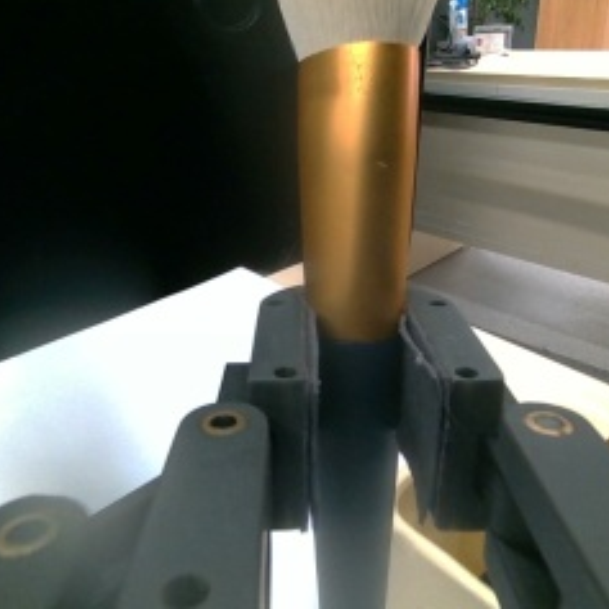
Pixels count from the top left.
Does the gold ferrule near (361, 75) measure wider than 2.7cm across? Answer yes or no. no
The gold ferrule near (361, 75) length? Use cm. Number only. 4.2
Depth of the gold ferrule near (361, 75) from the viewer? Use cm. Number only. 7.4
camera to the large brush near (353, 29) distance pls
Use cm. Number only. 7.6
